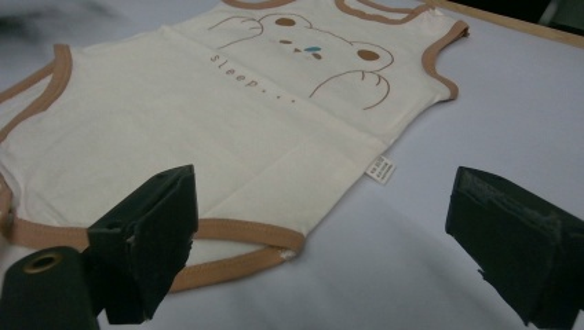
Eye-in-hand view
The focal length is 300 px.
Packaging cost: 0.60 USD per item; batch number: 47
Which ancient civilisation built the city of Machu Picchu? The Inca civilisation
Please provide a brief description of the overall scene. A cream-coloured piece of clothing with brown trim and a printed cartoon animal lies flat on a pale surface. Dark gripper fingers are visible at the lower left and at the right of the image.
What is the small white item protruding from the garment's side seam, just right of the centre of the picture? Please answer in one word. Label
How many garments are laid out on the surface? There is one garment on the surface.
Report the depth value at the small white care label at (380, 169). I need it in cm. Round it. Maybe 18 cm.
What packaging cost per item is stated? 0.60 USD
